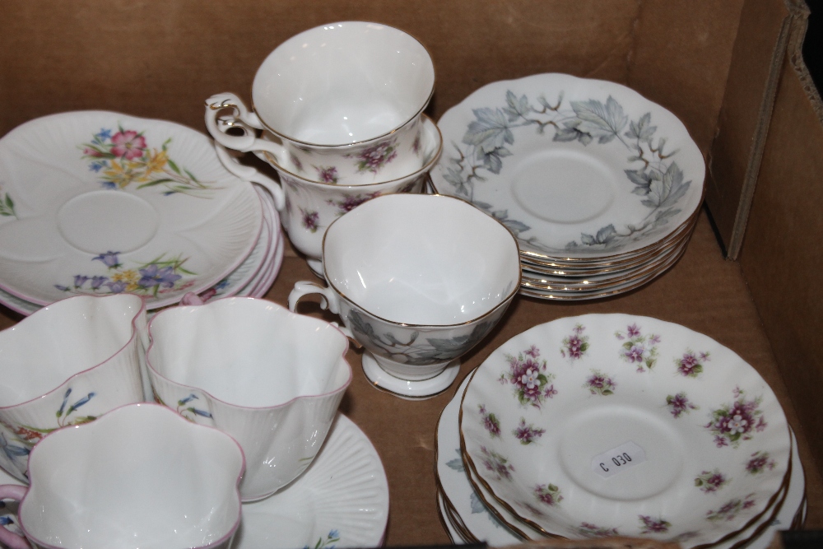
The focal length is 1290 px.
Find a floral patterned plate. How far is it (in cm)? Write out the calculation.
Position in the image: (572, 165)
Opposite edges: (444, 138), (703, 190)
Apparent size = √((703 - 444)² + (190 - 138)²) = 264 px
True size ≈ 14.0 cm
Distance = focal length · true size / apparent size = 1290 · 14.0 / 264 = 68.4 cm
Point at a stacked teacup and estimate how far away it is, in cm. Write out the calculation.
Position in the image: (334, 123)
Opposite edges: (265, 184), (423, 46)
Apparent size = √((423 - 265)² + (184 - 46)²) = 210 px
True size ≈ 10.5 cm
Distance = focal length · true size / apparent size = 1290 · 10.5 / 210 = 64.5 cm
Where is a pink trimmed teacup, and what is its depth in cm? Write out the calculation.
Position in the image: (252, 381)
Opposite edges: (160, 312), (326, 434)
Apparent size = √((326 - 160)² + (434 - 312)²) = 206 px
True size ≈ 8.9 cm
Distance = focal length · true size / apparent size = 1290 · 8.9 / 206 = 55.7 cm
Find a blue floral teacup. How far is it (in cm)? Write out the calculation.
Position in the image: (416, 285)
Opposite edges: (363, 367), (481, 212)
Apparent size = √((481 - 363)² + (367 - 212)²) = 195 px
True size ≈ 9.5 cm
Distance = focal length · true size / apparent size = 1290 · 9.5 / 195 = 62.8 cm
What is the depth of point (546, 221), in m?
0.660
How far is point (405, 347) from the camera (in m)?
0.570
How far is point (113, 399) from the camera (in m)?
0.521
